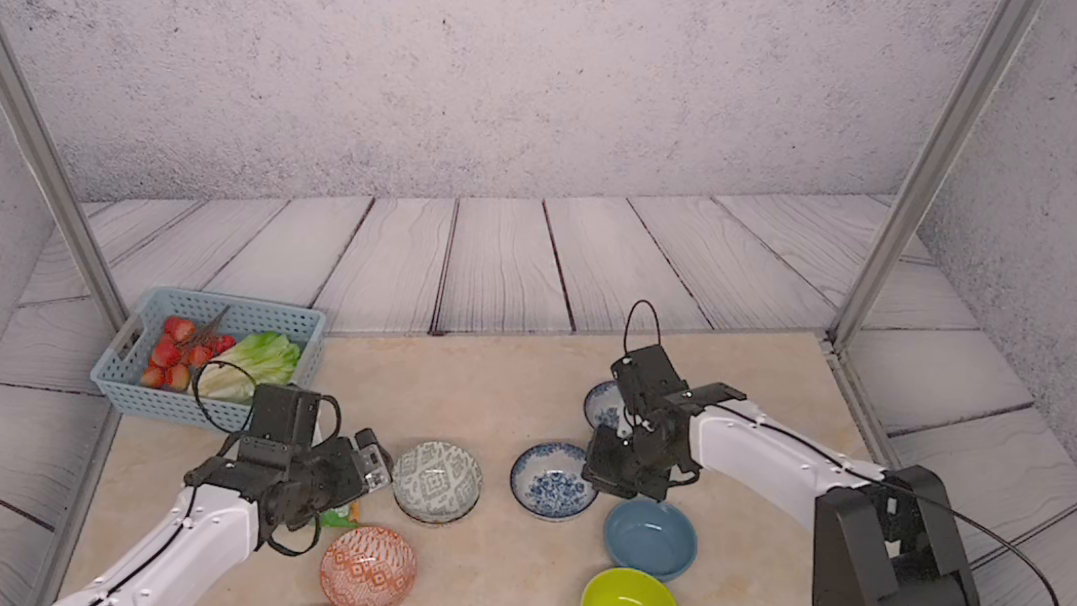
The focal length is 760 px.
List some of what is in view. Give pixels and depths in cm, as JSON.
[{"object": "red diamond pattern bowl", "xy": [367, 571], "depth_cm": 95.5}, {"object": "red strawberries", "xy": [180, 348], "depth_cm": 116.5}]
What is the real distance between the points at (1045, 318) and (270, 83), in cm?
95.9
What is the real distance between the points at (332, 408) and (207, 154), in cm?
49.6
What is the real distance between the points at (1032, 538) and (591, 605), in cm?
51.9
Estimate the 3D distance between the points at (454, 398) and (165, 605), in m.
0.701
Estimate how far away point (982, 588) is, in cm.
96.1
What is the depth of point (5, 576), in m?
0.931
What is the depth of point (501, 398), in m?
1.161
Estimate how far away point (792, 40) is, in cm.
91.7
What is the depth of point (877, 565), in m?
0.524
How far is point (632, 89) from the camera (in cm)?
96.3
